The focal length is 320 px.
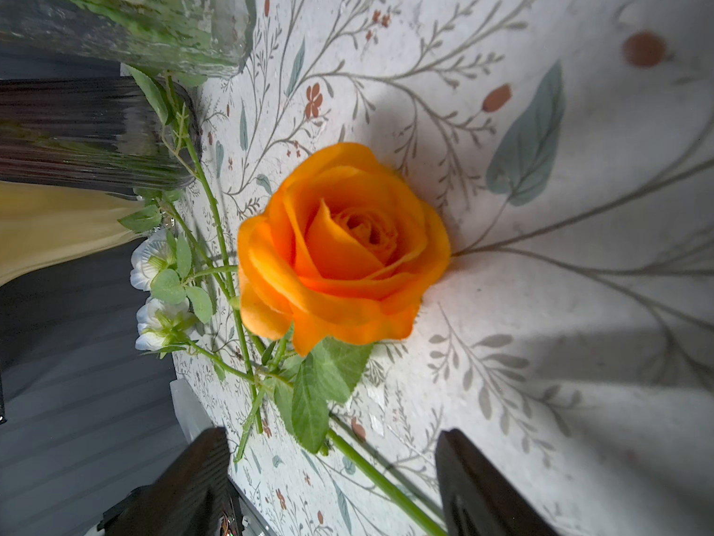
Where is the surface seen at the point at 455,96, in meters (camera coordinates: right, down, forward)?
(0.032, -0.052, 0.104)

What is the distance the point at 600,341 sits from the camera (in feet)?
0.287

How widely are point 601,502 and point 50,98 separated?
0.412m

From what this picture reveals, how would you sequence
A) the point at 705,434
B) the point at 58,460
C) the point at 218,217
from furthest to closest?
the point at 58,460
the point at 218,217
the point at 705,434

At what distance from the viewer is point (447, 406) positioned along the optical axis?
129 millimetres

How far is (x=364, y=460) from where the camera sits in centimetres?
17.3

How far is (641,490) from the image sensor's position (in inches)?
3.41

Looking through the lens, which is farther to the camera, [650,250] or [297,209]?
[297,209]

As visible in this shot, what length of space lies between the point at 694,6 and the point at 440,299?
0.088 m

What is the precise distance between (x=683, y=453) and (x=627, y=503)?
0.021m

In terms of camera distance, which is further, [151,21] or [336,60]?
[151,21]

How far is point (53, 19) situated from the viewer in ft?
0.474

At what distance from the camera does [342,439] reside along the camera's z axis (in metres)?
0.184

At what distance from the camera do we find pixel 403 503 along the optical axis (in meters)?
0.154

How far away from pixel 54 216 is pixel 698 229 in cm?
52.9

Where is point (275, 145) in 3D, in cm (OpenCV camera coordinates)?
(-5.3, -7.2, 19.6)

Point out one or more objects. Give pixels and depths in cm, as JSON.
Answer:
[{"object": "orange rose", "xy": [341, 247], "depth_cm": 9.6}]

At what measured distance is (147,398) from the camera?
0.694 metres
